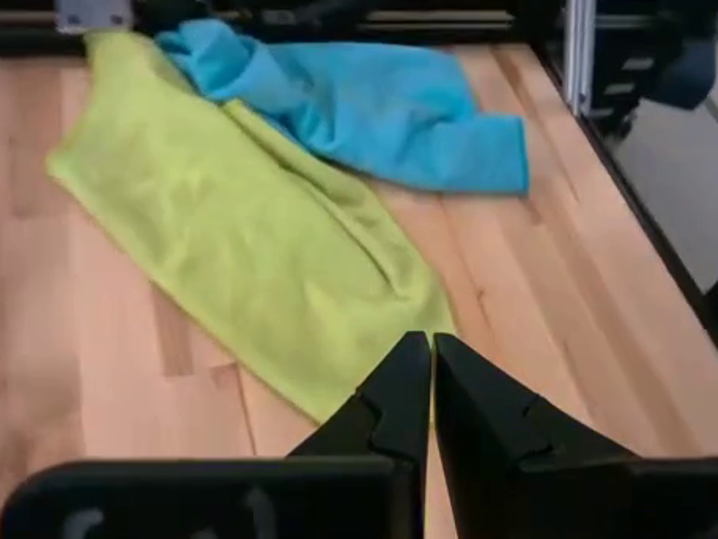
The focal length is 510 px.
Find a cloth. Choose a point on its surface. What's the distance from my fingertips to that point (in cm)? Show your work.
Where the fingertips would meet: pixel (431, 354), depth ≈ 11.0 cm
Cloth: pixel (262, 235), depth ≈ 35.2 cm
Ahead = object depth − fingertip depth = 35.2 − 11.0 = 24.2 cm
Right of the fingertips ≈ -9.4 cm
Down from the fingertips ≈ -3.9 cm
Straight-line distance = √(ahead² + right² + down²) = √(24.2² + (-9.4)² + (-3.9)²) = 26.3 cm
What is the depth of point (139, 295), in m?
0.32
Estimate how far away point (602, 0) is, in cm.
58.4
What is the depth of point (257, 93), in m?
0.38
